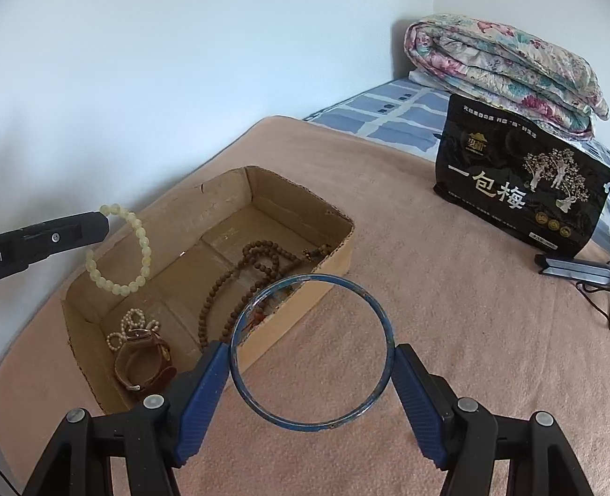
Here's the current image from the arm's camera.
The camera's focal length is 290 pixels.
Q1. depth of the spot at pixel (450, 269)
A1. 28.8 cm

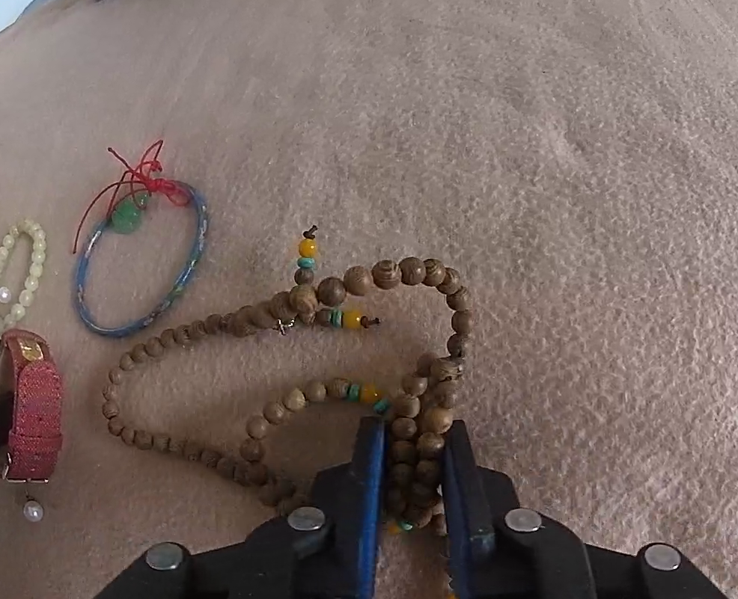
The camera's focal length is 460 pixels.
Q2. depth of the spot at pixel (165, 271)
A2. 16.3 cm

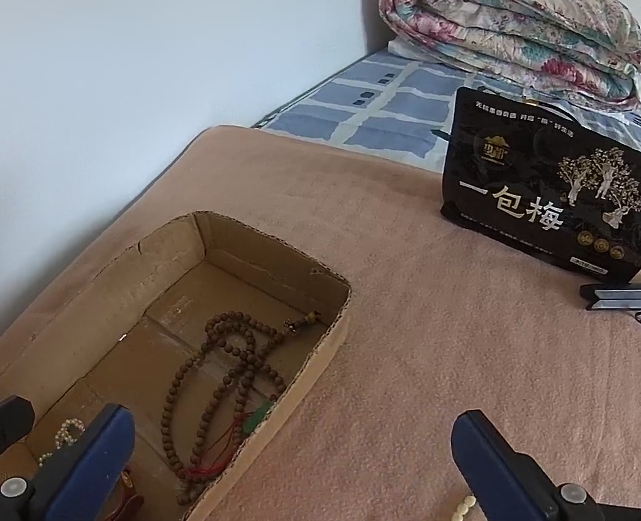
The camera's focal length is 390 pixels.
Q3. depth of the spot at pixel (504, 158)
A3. 33.6 cm

